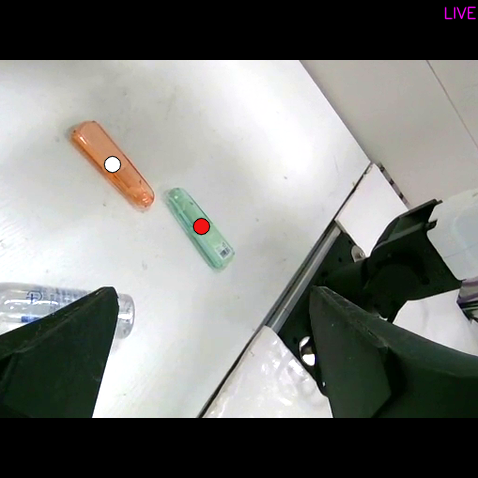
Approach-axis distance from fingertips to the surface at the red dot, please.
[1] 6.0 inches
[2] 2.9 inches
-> [1] 6.0 inches
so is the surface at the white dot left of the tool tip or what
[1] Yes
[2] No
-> [1] Yes
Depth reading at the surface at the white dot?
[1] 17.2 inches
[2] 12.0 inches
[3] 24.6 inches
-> [2] 12.0 inches
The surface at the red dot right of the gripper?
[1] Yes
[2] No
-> [2] No
